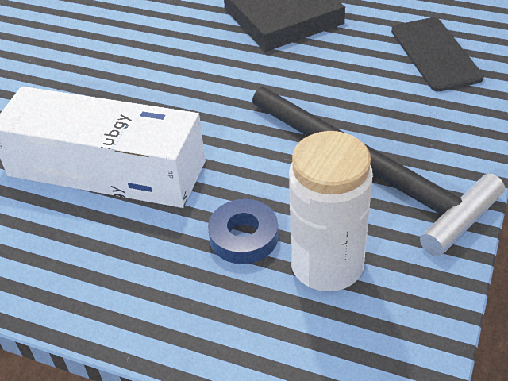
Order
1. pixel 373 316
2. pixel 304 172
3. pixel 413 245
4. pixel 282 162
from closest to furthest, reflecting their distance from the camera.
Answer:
pixel 304 172 → pixel 373 316 → pixel 413 245 → pixel 282 162

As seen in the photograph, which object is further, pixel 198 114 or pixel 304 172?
pixel 198 114

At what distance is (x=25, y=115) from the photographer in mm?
803

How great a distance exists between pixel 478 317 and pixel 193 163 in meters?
0.327

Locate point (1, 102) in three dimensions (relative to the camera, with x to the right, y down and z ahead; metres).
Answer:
(-0.314, -0.109, 0.935)

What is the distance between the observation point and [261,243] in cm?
73.4

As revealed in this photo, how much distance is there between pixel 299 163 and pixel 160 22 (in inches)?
19.54

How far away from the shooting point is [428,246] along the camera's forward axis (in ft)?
2.409

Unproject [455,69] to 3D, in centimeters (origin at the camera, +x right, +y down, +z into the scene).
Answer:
(24.8, -14.9, 92.5)

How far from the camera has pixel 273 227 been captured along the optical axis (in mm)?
747

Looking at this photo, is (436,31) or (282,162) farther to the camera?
(436,31)

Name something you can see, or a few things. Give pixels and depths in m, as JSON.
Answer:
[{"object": "box", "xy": [101, 145], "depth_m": 0.764}, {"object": "phone", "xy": [436, 55], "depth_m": 0.947}]

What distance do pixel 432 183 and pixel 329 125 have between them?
0.450ft

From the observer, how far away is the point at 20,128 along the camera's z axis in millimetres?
788

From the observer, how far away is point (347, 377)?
25.60 inches

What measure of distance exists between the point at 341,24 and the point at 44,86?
1.314ft

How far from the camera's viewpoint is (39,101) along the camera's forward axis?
32.24 inches

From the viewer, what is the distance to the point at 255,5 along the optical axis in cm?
100.8
